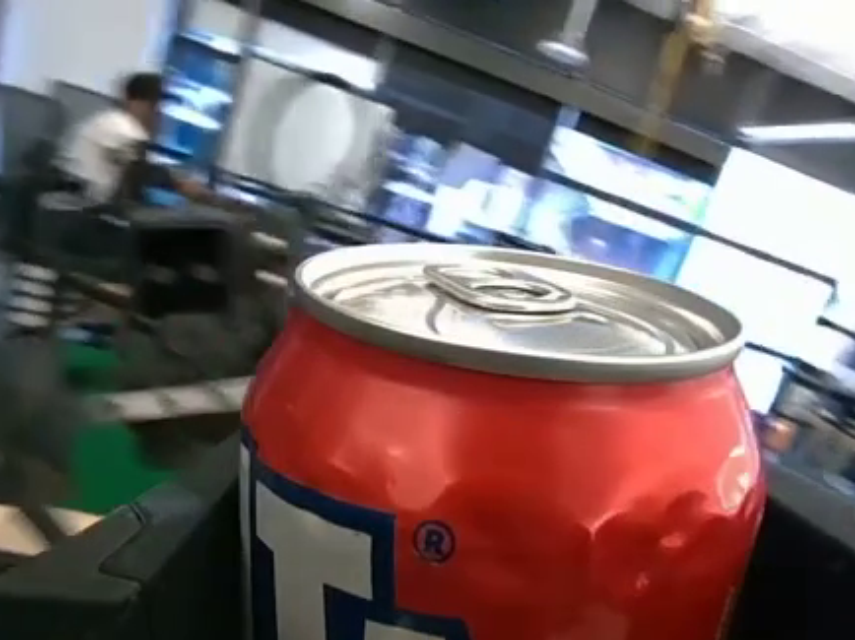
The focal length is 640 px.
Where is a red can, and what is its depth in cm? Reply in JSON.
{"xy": [489, 495], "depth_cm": 5.8}
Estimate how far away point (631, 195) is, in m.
4.00
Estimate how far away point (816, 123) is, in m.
3.94
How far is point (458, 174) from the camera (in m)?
3.84
